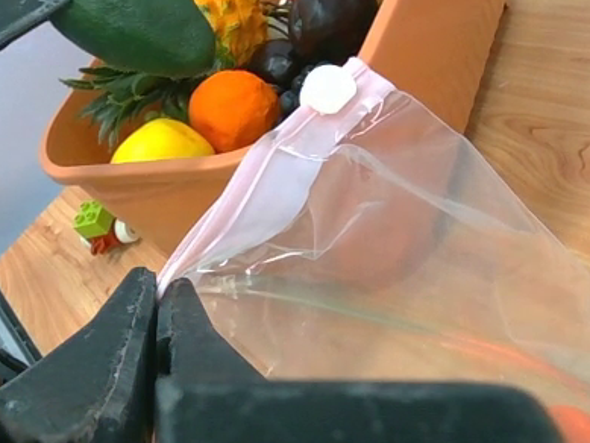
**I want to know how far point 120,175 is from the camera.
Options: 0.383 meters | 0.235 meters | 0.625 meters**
0.383 meters

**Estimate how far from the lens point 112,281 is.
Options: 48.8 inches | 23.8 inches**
23.8 inches

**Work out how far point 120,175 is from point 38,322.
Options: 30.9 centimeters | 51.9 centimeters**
30.9 centimeters

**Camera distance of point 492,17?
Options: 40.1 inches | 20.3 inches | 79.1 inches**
20.3 inches

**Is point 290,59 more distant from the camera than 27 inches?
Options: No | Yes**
No

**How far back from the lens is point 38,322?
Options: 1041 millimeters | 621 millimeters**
621 millimeters

